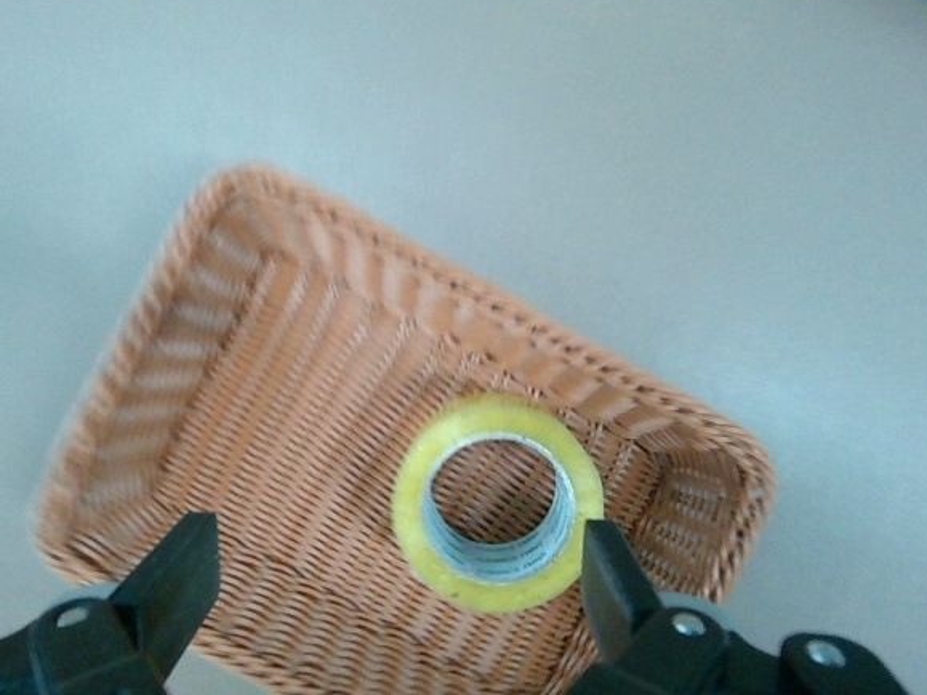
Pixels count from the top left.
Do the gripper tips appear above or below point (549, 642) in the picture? Above
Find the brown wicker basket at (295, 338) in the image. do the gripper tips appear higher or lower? Lower
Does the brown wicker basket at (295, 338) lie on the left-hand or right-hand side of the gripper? Left
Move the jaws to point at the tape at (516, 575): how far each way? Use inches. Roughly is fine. 2 inches right, then 4 inches down
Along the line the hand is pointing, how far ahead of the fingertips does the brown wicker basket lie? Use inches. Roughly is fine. 8 inches
